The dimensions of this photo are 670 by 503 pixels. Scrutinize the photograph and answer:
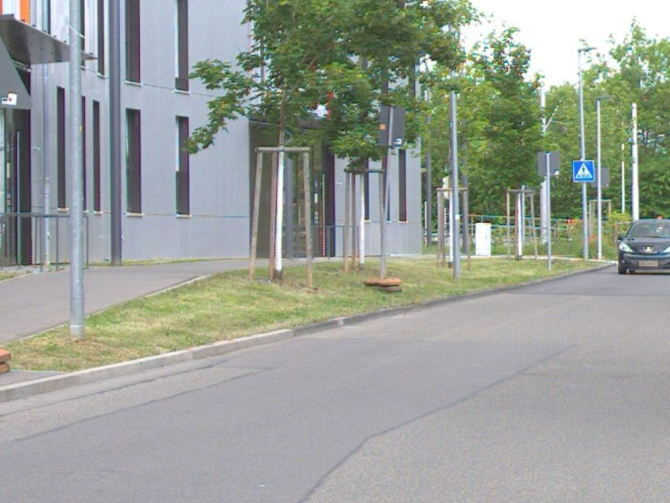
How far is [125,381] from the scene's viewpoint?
24.5 meters

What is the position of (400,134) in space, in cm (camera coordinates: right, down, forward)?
(120, -215, 5105)

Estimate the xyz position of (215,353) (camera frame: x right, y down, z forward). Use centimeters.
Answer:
(-118, 101, 2772)

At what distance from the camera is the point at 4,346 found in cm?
2703

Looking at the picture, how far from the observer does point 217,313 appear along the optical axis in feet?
109

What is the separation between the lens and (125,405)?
21826mm

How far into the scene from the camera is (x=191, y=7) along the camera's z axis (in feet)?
204

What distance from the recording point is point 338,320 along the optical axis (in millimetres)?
34634

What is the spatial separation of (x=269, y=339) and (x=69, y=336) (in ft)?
11.2

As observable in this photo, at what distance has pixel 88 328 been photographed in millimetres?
29061

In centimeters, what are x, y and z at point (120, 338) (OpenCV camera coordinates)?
(-219, 88, 2853)

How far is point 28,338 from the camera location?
28054 millimetres

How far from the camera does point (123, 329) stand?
29.7 m
